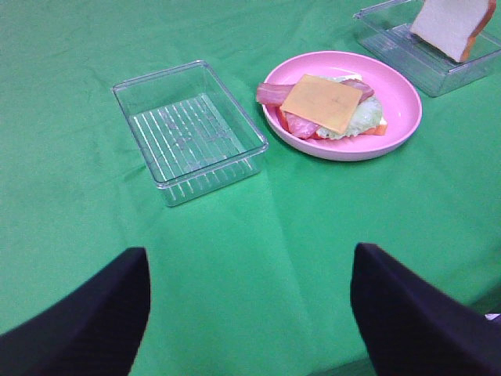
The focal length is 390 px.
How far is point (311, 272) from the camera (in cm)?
38.3
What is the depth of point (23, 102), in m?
0.555
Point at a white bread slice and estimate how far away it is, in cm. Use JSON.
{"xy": [449, 23], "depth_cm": 60.5}
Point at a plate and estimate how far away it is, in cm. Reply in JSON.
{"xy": [397, 94], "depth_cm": 54.3}
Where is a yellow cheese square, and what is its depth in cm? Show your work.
Pixel: (326, 102)
Edge pixels: (293, 88), (353, 113)
Size in pixels = sqrt((353 - 293)^2 + (113 - 88)^2) = 65 px
Real size ≈ 8.3 cm
Distance = focal length * real size / size in pixels = 390 * 8.3 / 65 = 49.8 cm
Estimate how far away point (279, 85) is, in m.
0.521
